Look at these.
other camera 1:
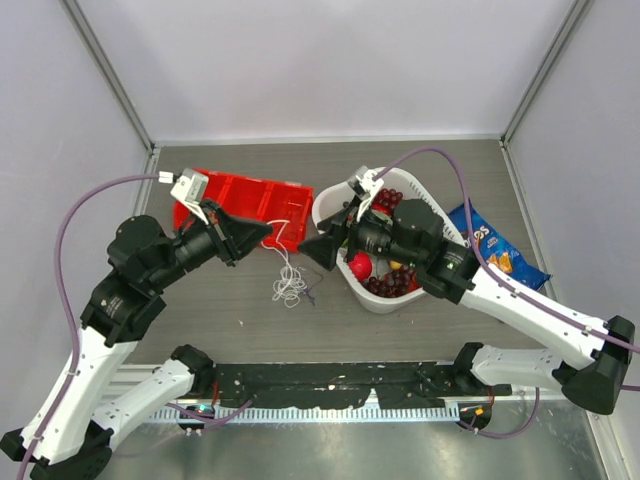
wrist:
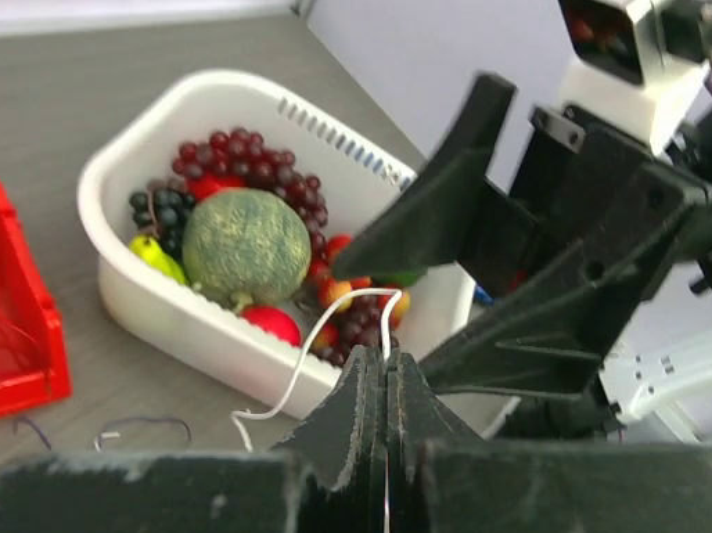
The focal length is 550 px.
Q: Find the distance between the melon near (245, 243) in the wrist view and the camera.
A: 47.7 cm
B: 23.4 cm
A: A
